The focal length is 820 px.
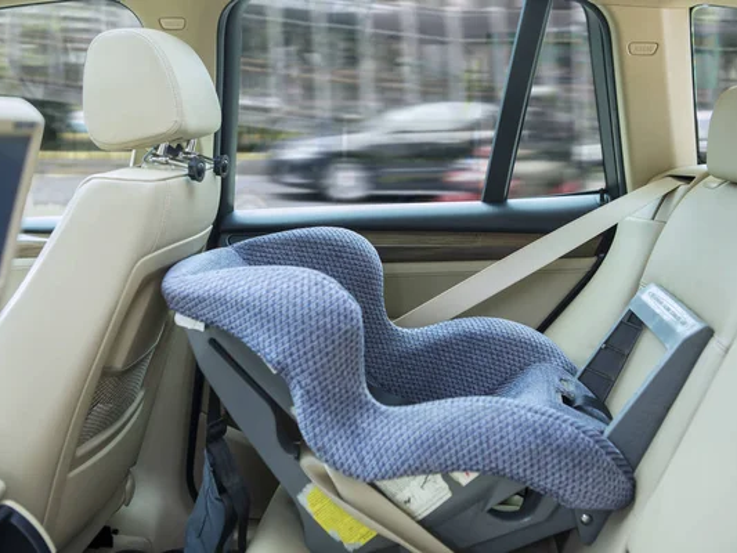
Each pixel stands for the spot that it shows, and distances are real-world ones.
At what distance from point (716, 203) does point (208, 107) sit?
1058 mm

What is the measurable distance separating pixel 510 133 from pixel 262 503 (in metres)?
1.24

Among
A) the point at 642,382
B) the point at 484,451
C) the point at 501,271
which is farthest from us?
the point at 501,271

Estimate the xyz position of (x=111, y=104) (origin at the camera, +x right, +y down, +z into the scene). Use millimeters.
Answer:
(-475, -318, 1507)

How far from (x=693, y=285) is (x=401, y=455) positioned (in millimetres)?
707

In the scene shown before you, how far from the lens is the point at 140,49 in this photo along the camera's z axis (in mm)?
1495

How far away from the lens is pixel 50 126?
2.15 metres

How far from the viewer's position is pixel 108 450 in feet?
5.37

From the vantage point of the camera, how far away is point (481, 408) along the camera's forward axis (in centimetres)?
127

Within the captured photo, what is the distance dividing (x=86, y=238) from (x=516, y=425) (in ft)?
2.56

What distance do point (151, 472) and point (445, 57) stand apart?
1.40 meters

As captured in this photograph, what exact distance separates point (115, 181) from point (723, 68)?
5.78 ft

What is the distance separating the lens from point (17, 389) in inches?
54.2

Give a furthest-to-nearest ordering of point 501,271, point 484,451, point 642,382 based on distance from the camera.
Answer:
point 501,271
point 642,382
point 484,451

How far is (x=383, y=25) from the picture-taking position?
2.32 meters

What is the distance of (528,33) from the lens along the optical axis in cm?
231

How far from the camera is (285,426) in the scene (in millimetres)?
1384

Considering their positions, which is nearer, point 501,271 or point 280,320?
point 280,320

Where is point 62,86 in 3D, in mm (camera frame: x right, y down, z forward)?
(-858, -534, 2290)

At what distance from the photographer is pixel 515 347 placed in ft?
5.77

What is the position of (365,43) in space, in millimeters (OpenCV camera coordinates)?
(-8, -664, 2334)

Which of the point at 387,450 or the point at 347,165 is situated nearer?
the point at 387,450

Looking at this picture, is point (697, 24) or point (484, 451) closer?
point (484, 451)
